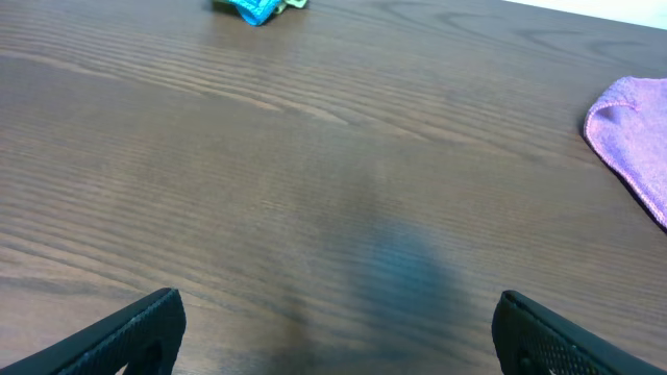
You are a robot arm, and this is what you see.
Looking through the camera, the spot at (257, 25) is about 39 centimeters away.
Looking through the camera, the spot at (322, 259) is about 22 centimeters away.
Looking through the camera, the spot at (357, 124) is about 31 centimeters away.
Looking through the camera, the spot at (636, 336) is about 21 centimeters away.
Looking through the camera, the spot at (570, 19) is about 50 centimeters away.
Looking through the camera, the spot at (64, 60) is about 32 centimeters away.
